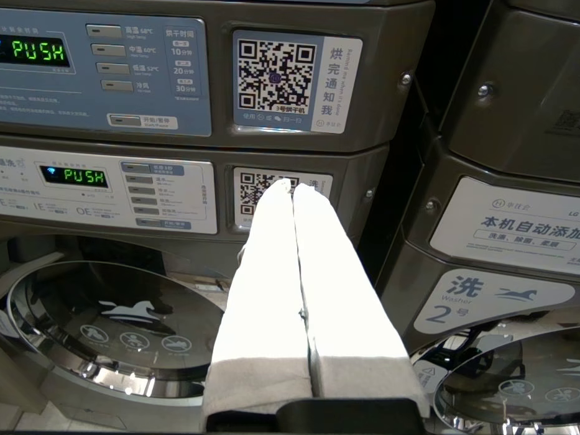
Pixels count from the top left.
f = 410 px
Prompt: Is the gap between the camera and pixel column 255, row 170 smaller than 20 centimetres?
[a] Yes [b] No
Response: b

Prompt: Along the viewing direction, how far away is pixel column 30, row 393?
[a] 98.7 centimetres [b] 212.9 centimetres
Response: a

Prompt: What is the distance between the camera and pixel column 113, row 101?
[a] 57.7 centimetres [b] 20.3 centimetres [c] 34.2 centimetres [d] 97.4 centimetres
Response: c

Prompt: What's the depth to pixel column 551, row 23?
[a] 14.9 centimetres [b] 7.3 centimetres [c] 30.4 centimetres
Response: c

